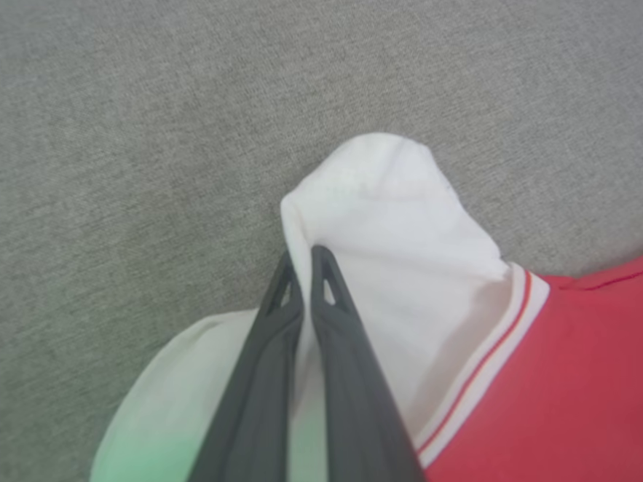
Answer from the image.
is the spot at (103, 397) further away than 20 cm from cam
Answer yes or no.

No.

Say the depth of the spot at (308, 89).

14.4 cm.

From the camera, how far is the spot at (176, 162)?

13.1 cm.

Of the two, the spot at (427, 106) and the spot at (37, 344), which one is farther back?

The spot at (427, 106).

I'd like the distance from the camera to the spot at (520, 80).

16.3 cm.

